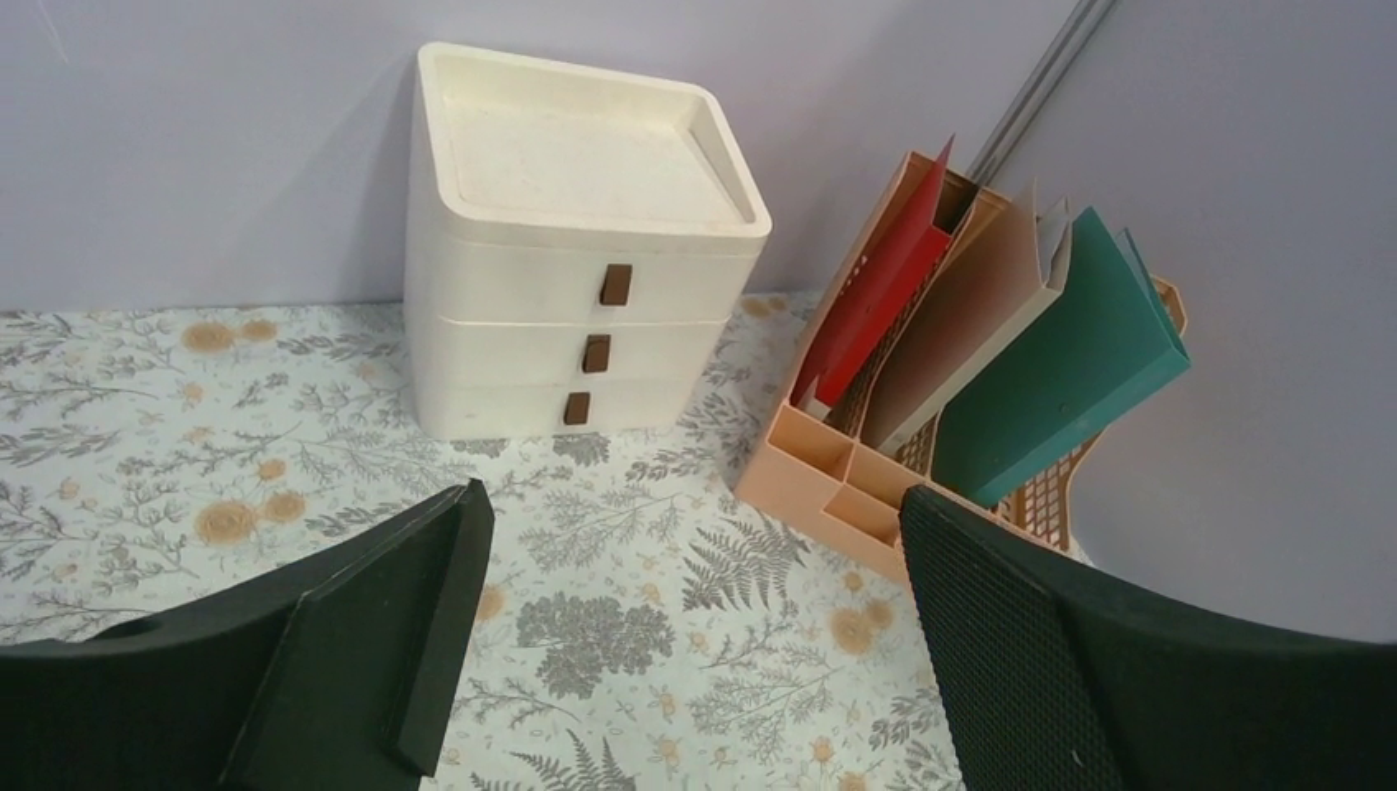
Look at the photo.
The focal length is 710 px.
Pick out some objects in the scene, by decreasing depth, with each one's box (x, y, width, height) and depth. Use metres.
teal folder: [932, 208, 257, 300]; 0.630 m
beige folder: [862, 183, 209, 270]; 0.622 m
red folder: [792, 137, 162, 275]; 0.589 m
white drawer organizer: [404, 43, 367, 397]; 0.527 m

